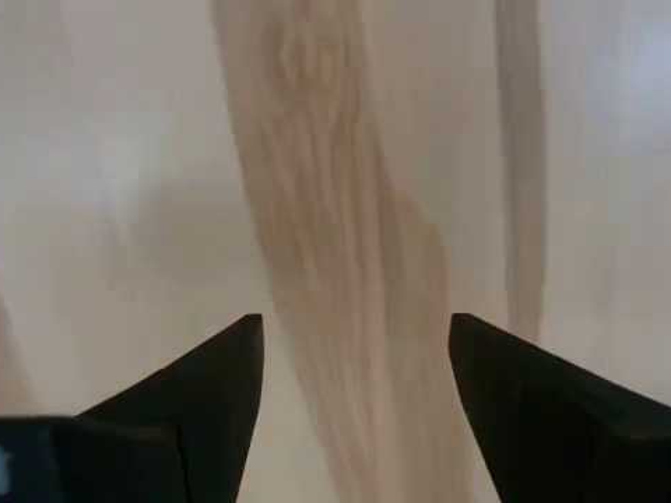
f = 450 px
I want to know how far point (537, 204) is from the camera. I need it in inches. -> 6.7
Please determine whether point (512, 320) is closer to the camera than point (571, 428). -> No.
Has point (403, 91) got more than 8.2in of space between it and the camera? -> No.
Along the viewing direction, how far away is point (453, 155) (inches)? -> 6.3
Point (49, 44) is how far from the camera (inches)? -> 5.2
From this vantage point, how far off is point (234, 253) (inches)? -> 6.2
